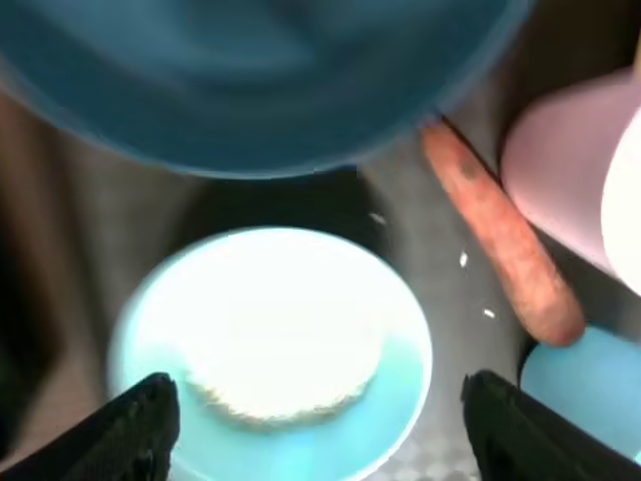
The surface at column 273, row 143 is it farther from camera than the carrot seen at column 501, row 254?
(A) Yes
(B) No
B

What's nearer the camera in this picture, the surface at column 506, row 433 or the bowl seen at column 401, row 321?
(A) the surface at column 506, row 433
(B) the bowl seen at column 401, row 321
A

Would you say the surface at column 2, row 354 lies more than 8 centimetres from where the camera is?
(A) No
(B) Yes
B

